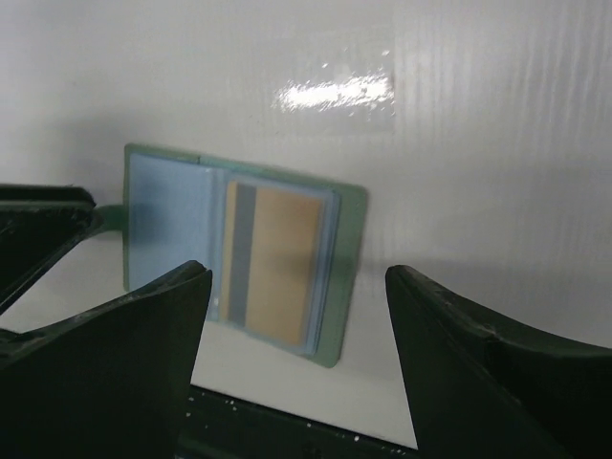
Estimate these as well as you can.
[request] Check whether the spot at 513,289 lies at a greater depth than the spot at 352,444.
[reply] No
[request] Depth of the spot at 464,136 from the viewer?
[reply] ~168 millimetres
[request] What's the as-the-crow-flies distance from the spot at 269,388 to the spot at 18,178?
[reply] ~246 millimetres
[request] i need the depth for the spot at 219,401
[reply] ~257 millimetres
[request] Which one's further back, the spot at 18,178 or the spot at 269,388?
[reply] The spot at 18,178
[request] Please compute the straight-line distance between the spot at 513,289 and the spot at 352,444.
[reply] ~131 millimetres
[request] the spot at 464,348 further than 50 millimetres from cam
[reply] Yes
